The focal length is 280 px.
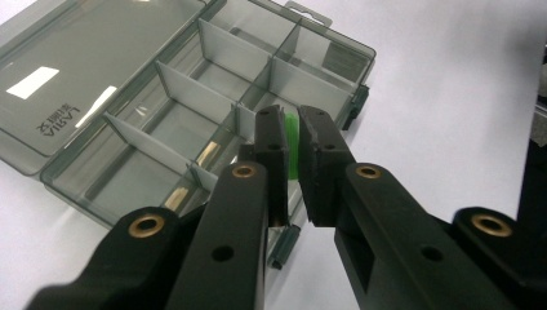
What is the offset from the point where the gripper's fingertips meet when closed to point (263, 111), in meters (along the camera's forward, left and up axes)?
(0.002, 0.008, 0.012)

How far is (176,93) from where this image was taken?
211mm

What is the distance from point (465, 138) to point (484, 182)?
0.040 m

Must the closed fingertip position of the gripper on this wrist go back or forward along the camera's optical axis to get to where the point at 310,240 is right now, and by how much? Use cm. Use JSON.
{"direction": "forward", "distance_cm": 8.2}

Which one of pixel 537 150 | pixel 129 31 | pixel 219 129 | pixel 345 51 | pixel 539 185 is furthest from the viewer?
pixel 537 150

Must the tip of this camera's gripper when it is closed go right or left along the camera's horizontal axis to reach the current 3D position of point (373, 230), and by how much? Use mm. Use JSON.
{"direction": "right", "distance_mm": 18}

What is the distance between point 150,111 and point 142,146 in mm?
39

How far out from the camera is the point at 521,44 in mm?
298

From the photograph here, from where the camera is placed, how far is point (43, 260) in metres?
0.168

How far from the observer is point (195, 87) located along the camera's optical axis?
7.34 inches

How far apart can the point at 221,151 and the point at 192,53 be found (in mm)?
100

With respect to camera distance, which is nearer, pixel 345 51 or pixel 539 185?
pixel 345 51

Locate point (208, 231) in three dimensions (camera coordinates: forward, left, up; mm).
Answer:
(58, 14, -16)

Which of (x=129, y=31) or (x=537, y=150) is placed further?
(x=537, y=150)

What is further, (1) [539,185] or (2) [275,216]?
(1) [539,185]

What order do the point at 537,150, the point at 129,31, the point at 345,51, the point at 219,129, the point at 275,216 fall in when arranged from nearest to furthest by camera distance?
the point at 275,216, the point at 219,129, the point at 345,51, the point at 129,31, the point at 537,150

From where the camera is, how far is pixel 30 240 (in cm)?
17.2

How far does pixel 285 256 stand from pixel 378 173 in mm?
93

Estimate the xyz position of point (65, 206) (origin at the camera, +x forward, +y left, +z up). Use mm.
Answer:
(182, 137, -33)

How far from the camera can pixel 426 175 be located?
220 millimetres

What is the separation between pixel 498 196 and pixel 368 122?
11.7 cm

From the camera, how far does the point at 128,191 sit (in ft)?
0.622

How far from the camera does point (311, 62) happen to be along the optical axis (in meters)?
0.247

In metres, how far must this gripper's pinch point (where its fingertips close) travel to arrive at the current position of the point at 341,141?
0.025

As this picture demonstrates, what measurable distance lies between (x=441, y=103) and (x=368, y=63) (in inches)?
3.57

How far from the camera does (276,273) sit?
0.179 m

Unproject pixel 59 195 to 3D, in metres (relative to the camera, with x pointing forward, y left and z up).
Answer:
(0.148, 0.114, -0.022)
